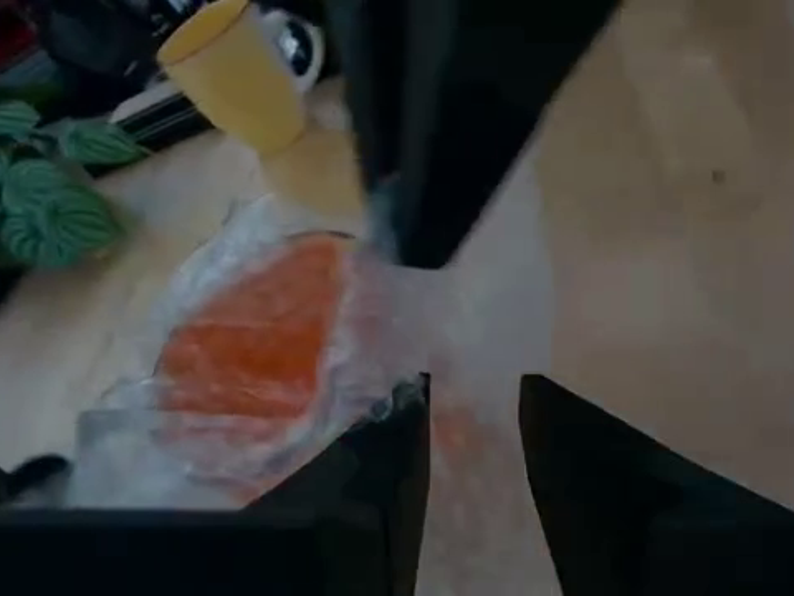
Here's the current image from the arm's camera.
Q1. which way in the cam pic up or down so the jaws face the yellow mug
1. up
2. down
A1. 1

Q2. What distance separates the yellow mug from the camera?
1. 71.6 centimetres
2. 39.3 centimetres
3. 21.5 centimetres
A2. 2

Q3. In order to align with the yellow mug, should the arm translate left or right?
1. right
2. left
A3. 2

